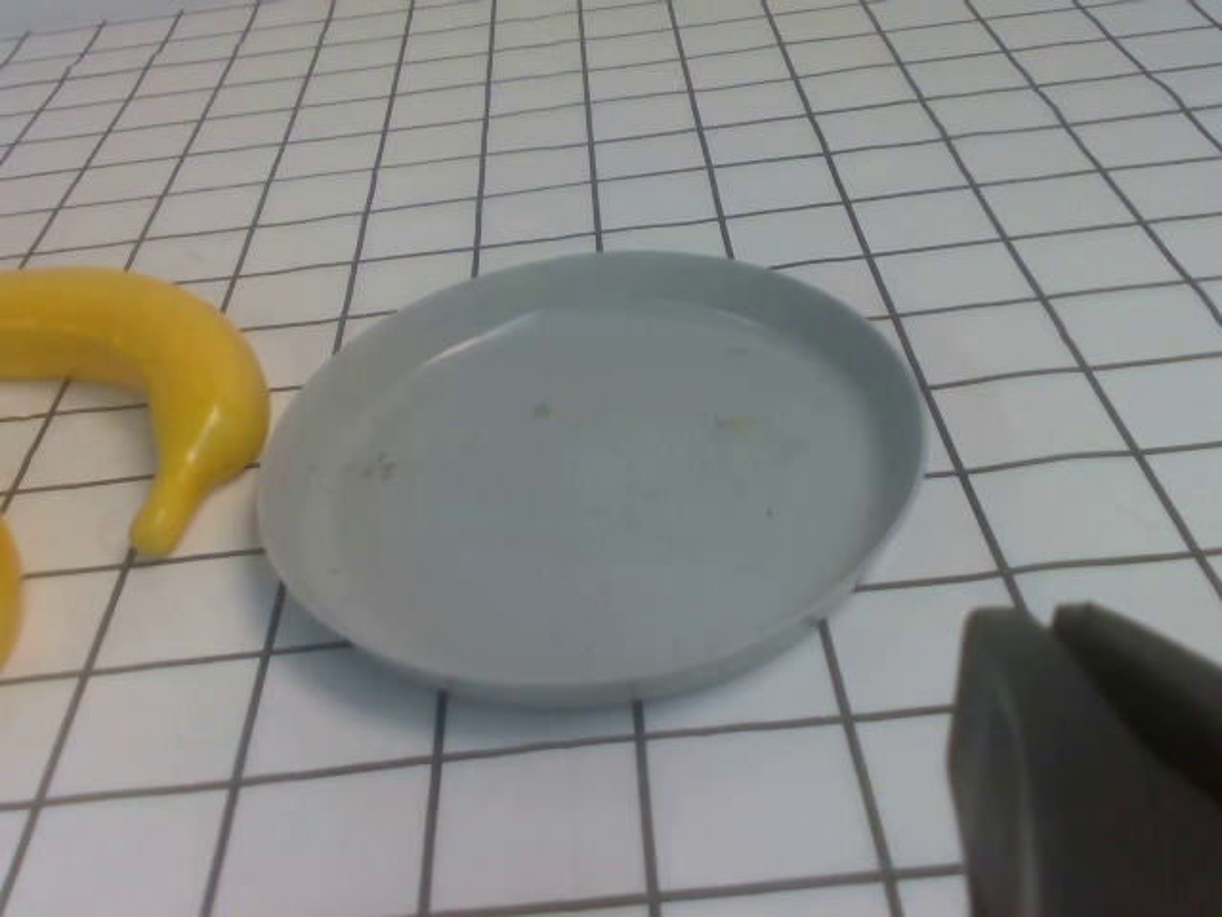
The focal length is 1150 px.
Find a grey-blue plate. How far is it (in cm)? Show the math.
Location: (594, 488)
Opposite edges: (258, 479), (921, 479)
Size in the image = 921 − 258 = 663 px
Real size ≈ 18.4 cm
Depth = focal length × real size / size in the image = 1150 × 18.4 / 663 = 31.9 cm
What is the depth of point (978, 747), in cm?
11.3
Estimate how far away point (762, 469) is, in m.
0.334
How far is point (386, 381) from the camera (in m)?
0.380
